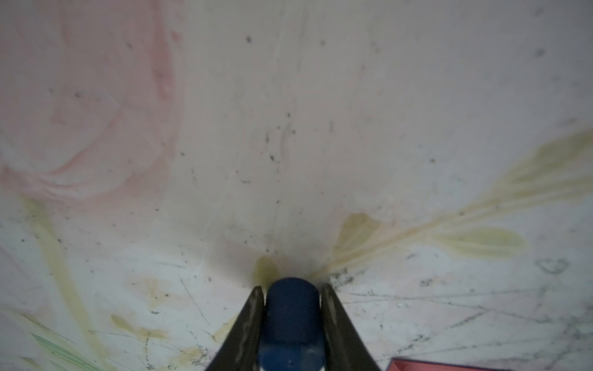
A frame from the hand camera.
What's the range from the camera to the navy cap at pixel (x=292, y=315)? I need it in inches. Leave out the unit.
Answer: 3.1
